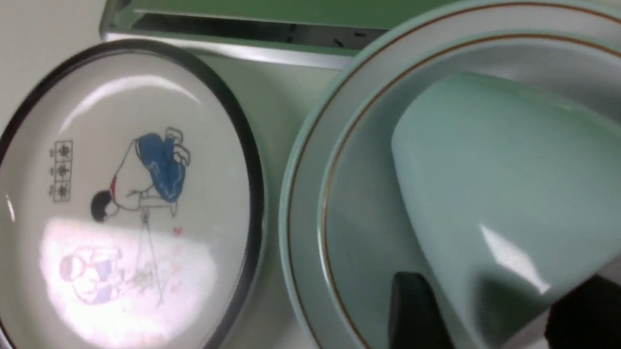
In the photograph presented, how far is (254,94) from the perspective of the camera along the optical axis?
0.251 metres

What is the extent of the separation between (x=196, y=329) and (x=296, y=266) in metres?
0.064

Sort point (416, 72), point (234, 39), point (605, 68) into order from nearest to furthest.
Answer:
point (605, 68), point (416, 72), point (234, 39)

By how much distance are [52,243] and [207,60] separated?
141mm

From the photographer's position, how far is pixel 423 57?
7.97 inches

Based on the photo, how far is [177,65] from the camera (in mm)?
249

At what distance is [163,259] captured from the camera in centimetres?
24.7

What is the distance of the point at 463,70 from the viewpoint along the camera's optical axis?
0.200 metres

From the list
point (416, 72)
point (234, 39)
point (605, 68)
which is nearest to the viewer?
point (605, 68)

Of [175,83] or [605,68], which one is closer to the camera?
[605,68]

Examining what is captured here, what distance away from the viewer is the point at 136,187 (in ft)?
0.860

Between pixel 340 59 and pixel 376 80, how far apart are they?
3.4 cm

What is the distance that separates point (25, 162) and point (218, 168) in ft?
0.440

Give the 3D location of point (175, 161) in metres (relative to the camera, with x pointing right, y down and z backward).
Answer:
(-0.073, -0.007, -0.255)

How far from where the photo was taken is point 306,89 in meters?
0.240

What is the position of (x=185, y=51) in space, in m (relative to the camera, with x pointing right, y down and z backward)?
(-0.065, -0.064, -0.248)

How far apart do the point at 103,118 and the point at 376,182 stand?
170 millimetres

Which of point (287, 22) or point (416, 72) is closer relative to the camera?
point (416, 72)

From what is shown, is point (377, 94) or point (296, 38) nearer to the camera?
point (377, 94)

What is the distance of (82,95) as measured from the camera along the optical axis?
0.282 metres

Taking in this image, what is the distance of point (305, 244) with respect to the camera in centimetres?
20.7

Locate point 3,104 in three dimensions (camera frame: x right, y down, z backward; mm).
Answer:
(-212, -48, -328)

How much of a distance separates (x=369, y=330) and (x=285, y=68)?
0.138 metres
